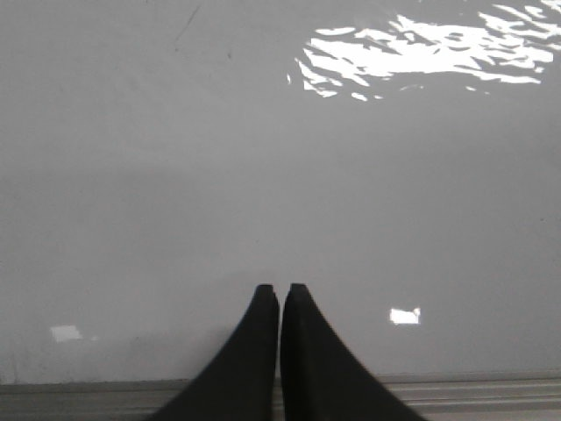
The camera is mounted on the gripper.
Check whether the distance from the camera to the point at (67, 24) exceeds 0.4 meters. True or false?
False

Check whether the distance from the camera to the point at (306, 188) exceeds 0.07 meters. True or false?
True

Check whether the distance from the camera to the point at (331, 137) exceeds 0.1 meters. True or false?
True

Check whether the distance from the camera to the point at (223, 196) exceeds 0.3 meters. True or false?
False

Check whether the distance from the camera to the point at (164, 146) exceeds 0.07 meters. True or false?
True

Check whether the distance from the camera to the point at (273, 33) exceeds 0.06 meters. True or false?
True

